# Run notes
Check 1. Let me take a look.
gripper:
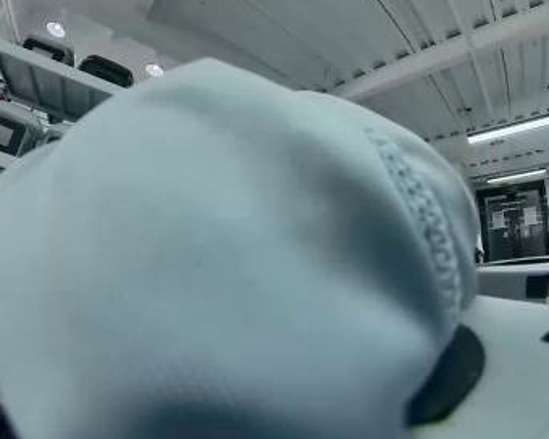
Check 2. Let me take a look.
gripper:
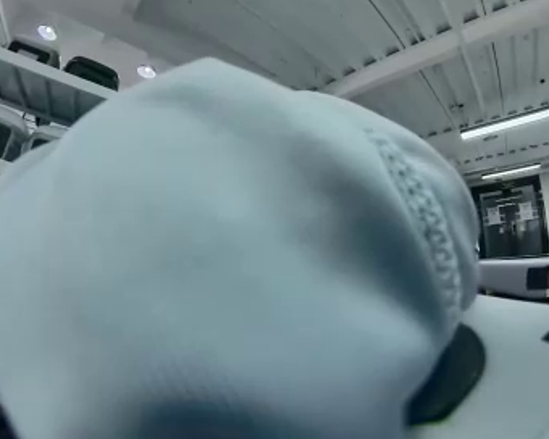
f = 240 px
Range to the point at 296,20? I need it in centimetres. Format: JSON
{"value_cm": 140}
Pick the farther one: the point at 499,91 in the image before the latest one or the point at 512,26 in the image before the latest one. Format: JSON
{"value": "point at 499,91 in the image before the latest one"}
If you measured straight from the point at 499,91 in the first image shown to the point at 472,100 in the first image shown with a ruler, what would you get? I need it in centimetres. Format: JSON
{"value_cm": 33}
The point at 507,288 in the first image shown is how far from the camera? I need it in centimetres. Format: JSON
{"value_cm": 16}
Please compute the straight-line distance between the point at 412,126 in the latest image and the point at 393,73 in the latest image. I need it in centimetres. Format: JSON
{"value_cm": 156}
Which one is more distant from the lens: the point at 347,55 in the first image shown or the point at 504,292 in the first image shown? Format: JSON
{"value": "point at 347,55 in the first image shown"}
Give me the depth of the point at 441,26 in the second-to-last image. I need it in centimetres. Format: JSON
{"value_cm": 120}
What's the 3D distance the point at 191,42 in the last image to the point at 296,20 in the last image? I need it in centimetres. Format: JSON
{"value_cm": 87}
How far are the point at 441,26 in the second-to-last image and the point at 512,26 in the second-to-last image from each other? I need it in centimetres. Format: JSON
{"value_cm": 55}
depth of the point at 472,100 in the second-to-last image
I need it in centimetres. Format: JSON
{"value_cm": 201}
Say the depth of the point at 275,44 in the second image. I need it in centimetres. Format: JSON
{"value_cm": 169}
